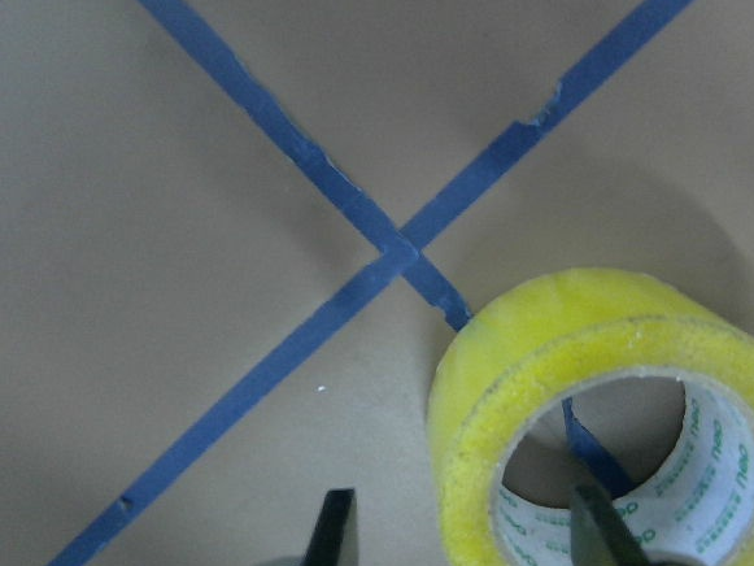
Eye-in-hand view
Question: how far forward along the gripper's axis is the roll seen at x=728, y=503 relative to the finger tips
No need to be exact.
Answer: 0.03 m

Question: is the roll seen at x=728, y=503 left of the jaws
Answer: no

